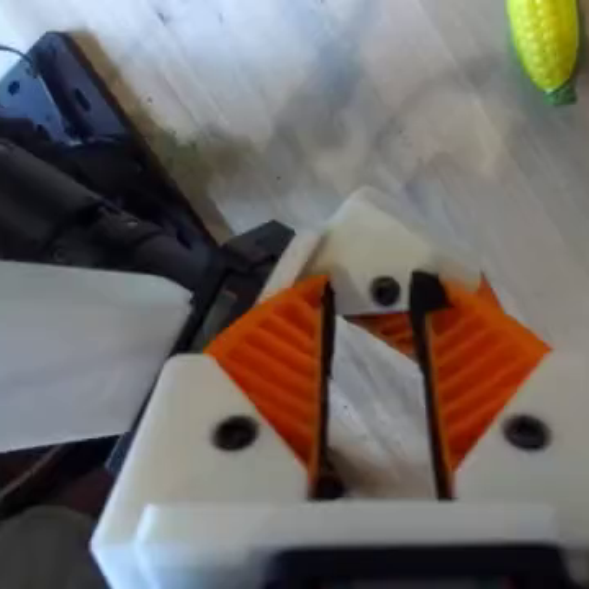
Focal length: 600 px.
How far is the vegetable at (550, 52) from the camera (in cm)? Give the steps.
Real size ≈ 3.2 cm
Edges: (516, 52), (580, 52)
Size in the image = 580 − 516 = 64 px
Distance from the camera = focal length × real size / size in the image = 600 × 3.2 / 64 = 30.0 cm
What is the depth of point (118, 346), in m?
0.192
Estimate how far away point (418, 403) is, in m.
0.406
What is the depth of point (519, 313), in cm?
37.8
